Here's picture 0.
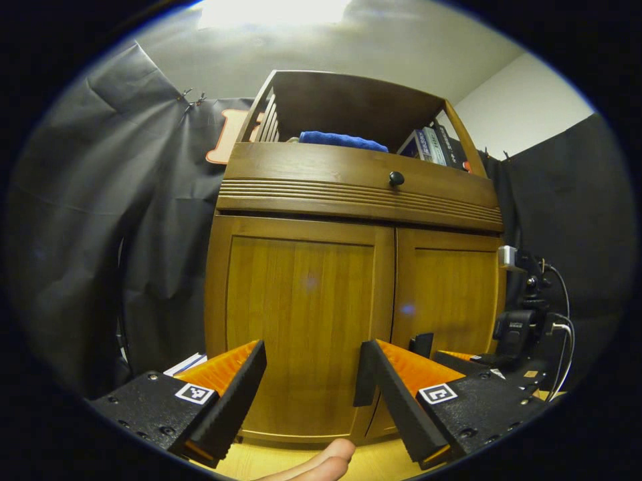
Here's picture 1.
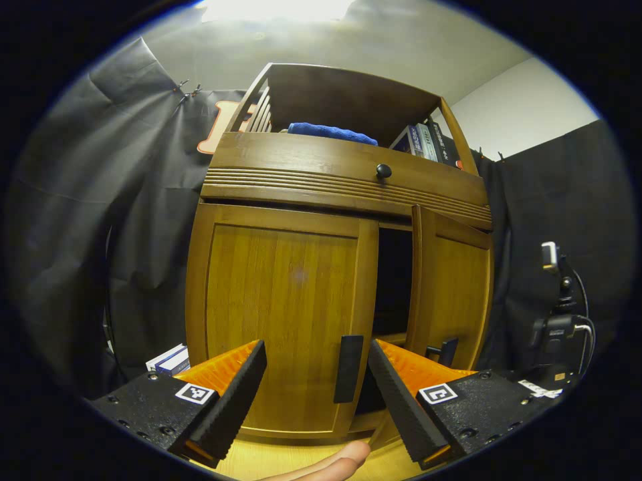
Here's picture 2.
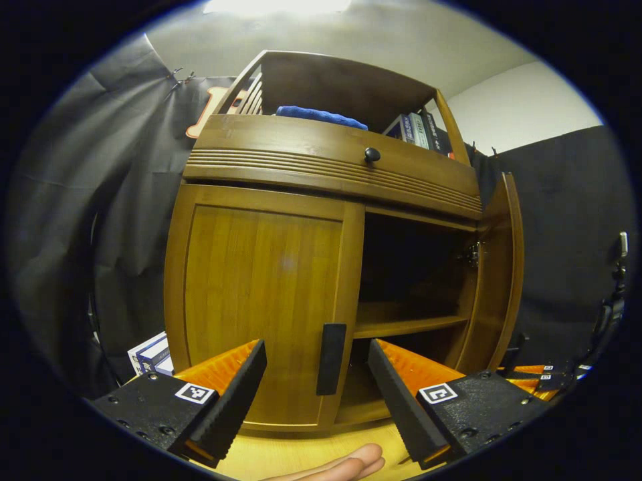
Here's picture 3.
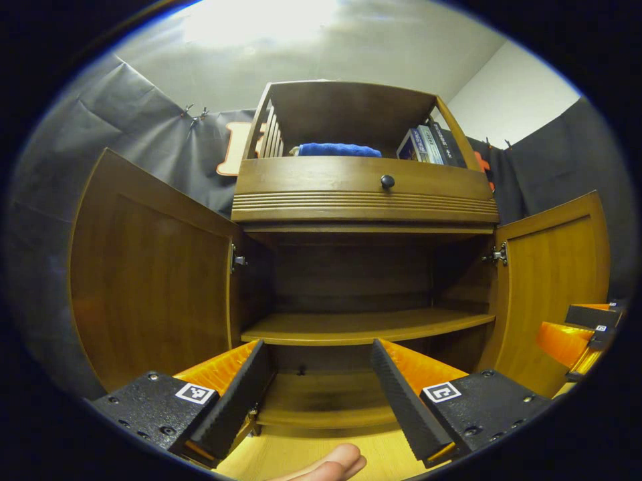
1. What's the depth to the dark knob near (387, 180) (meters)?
About 0.347 meters.
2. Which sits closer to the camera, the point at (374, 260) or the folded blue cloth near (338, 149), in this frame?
The folded blue cloth near (338, 149).
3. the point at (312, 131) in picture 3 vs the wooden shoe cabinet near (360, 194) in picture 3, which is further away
The point at (312, 131) in picture 3.
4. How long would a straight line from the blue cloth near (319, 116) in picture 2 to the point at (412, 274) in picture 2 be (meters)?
About 0.521 meters.
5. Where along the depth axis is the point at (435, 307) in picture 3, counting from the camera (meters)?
About 0.575 meters.
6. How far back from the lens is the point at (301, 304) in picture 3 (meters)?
About 0.668 meters.
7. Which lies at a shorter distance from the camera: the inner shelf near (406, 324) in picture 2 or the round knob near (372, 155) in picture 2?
The round knob.
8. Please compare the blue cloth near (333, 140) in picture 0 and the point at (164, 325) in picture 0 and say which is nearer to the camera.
The blue cloth near (333, 140) in picture 0.
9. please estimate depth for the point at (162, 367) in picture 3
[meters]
About 0.139 meters.
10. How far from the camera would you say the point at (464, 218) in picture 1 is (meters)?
About 0.335 meters.
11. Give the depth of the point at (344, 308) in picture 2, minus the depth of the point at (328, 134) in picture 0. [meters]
-0.093 meters.
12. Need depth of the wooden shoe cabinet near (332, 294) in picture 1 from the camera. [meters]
About 0.283 meters.
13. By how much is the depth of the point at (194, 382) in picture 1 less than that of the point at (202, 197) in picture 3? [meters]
0.646 meters.
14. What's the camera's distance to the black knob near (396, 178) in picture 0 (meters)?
About 0.310 meters.
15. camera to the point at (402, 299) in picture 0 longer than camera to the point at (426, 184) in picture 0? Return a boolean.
False
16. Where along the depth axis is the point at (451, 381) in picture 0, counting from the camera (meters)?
About 0.067 meters.
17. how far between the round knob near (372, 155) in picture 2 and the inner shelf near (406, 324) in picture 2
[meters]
About 0.331 meters.
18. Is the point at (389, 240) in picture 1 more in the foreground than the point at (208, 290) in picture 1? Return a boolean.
False
